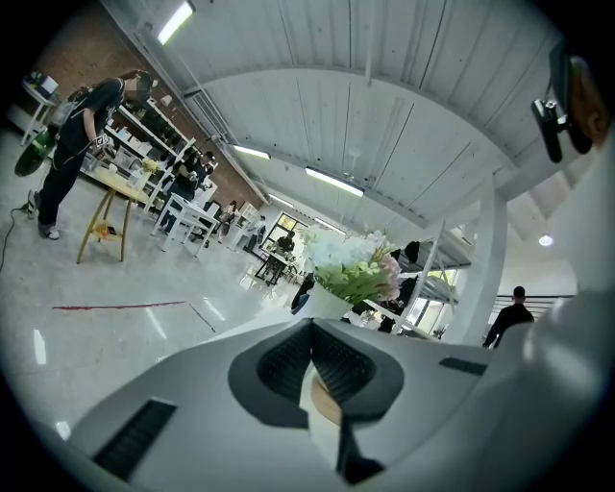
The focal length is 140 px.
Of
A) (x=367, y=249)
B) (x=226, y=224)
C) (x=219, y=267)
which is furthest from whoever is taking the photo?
(x=226, y=224)

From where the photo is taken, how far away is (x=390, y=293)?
224mm

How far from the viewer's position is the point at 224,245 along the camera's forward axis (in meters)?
4.353

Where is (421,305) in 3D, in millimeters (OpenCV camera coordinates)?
(5246, 2723, 5399)

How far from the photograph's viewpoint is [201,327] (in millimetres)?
1082

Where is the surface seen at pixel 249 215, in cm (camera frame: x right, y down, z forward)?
(-198.1, -104.1, 468.3)

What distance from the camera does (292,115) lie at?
6.310 ft

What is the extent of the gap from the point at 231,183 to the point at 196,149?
1635mm

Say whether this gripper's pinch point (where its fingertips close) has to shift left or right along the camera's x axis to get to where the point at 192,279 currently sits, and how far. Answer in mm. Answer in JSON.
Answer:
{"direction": "left", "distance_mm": 1587}

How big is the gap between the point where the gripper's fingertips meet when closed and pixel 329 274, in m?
0.080

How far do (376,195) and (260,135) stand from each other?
2.904m

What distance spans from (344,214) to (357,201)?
1067mm

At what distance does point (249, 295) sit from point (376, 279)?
2.602 metres

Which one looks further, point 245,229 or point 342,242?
point 245,229

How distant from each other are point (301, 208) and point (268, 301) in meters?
3.224

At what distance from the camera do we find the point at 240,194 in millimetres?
4619

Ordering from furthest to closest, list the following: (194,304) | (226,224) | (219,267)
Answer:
(226,224)
(219,267)
(194,304)

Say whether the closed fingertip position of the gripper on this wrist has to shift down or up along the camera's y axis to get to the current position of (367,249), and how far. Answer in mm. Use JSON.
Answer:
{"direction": "up", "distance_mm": 49}

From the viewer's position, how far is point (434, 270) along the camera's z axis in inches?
64.61

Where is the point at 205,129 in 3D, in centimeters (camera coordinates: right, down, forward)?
(-276.7, -317.2, 278.2)

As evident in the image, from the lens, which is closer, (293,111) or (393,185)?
(293,111)

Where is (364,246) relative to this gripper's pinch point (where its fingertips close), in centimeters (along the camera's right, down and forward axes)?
(6.8, -5.3, 7.5)

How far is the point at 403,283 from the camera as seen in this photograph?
3.509 ft

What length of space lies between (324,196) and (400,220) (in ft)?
6.903

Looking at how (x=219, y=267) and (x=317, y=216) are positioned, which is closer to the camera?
(x=219, y=267)

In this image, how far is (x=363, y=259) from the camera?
0.180 m

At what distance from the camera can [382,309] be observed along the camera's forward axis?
1315mm
